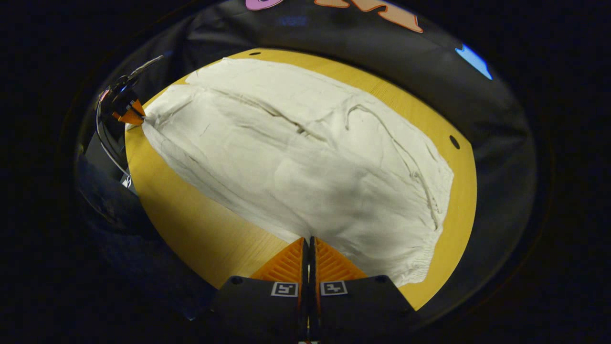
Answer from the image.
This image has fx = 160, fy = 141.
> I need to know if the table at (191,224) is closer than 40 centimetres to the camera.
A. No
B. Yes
B.
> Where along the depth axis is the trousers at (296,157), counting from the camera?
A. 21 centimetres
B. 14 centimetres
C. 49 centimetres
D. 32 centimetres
A.
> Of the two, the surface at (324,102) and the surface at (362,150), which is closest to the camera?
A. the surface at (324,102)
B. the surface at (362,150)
B.
